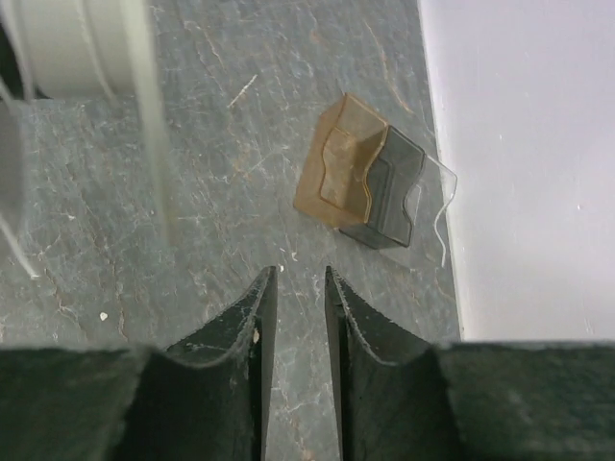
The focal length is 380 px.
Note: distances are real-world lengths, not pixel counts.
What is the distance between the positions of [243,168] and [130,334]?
8.86 inches

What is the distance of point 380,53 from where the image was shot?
0.643 m

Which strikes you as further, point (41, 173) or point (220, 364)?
point (41, 173)

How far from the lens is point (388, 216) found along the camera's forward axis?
1.864 feet

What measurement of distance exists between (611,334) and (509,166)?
0.932ft

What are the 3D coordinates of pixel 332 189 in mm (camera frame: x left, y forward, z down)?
(-39, 538, -59)

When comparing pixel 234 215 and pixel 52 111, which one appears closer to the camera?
pixel 52 111

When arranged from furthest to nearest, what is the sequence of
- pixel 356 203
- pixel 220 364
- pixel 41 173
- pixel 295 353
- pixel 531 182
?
pixel 531 182 > pixel 356 203 > pixel 295 353 > pixel 41 173 > pixel 220 364

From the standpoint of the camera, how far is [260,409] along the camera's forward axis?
3.94 inches

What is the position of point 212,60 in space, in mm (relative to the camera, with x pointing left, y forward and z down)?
(115, 462, -210)

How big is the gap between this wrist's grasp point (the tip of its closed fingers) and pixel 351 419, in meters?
0.072

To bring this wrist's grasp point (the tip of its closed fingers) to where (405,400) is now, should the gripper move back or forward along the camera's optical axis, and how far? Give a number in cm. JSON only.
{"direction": "back", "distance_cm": 9.9}

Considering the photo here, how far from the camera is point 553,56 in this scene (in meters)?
0.565

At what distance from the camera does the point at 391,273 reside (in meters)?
0.580

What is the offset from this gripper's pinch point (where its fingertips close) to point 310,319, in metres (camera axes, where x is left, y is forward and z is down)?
(-0.009, 0.337, 0.096)

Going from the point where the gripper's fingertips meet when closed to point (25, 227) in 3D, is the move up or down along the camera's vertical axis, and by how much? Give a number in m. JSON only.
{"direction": "up", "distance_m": 0.022}

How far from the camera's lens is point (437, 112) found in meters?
0.712

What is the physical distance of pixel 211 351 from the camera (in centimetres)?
7.3

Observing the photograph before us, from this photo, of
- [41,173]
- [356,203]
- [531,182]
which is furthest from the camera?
[531,182]

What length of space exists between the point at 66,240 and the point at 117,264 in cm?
5.0

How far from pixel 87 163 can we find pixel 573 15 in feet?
2.232

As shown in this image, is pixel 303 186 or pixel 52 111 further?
pixel 303 186

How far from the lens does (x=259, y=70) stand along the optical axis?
498 millimetres

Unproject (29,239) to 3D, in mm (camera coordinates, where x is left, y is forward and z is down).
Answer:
(248, 333, 8)

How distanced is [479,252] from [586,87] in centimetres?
29.3

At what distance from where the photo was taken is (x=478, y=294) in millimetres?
665

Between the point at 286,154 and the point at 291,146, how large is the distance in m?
0.015
